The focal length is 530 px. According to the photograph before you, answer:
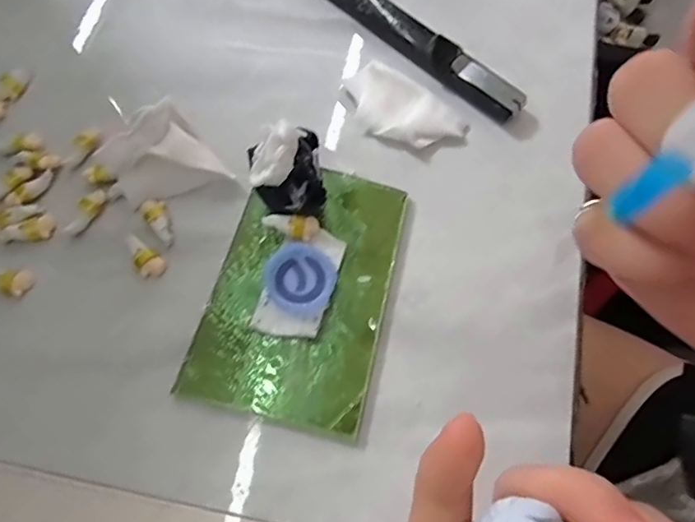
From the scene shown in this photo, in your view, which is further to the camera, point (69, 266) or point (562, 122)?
point (562, 122)

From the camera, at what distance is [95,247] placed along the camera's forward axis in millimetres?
216

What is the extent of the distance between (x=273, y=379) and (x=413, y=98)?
135 millimetres

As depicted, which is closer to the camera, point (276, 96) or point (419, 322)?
point (419, 322)

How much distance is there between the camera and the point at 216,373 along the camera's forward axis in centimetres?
19.4

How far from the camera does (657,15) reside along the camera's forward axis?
18.31 inches

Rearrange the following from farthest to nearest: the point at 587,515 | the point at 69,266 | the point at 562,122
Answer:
the point at 562,122 > the point at 69,266 > the point at 587,515

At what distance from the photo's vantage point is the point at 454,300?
211mm

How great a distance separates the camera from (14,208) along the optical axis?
0.215m

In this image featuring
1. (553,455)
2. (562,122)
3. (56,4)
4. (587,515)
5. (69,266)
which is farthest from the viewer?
(56,4)

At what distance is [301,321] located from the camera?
0.649ft

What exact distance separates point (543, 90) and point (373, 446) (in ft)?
0.583

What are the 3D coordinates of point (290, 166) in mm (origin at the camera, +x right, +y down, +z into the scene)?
(-21, -35, 196)

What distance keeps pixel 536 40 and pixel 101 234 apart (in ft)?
0.726

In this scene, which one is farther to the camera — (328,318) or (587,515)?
(328,318)

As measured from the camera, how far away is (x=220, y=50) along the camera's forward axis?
250 millimetres

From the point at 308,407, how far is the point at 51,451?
9.4 cm

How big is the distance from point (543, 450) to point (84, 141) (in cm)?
22.2

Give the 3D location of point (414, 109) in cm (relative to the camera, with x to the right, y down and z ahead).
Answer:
(3.0, -6.7, 23.2)

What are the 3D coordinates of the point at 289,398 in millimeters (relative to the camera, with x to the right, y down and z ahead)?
(-21, 50, 191)

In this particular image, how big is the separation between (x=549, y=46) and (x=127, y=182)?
0.206 m

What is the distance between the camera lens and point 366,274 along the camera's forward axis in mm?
208

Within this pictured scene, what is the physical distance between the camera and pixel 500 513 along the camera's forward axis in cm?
12.2
